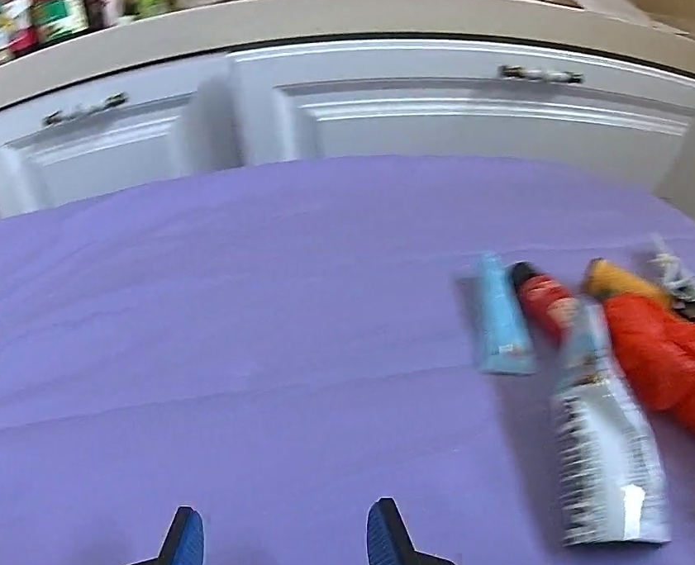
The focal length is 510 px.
Am I right that the surface at (x=327, y=564) is closer to the camera than the surface at (x=54, y=319), or not?
[A] No [B] Yes
Answer:
B
what is distance of the surface at (x=29, y=23) to the camera
[A] 33.9 centimetres [B] 55.2 centimetres [C] 90.0 centimetres
Answer:
B
Please verify whether the lens is less than 10 centimetres from the surface at (x=302, y=548).
[A] No [B] Yes
Answer:
A
Find the depth of the surface at (x=54, y=68).
[A] 24.0 centimetres [B] 80.8 centimetres [C] 53.9 centimetres [D] 36.0 centimetres
Answer:
C
Let me know the depth of the surface at (x=689, y=430).
[A] 17.6 centimetres [B] 9.9 centimetres
Answer:
A
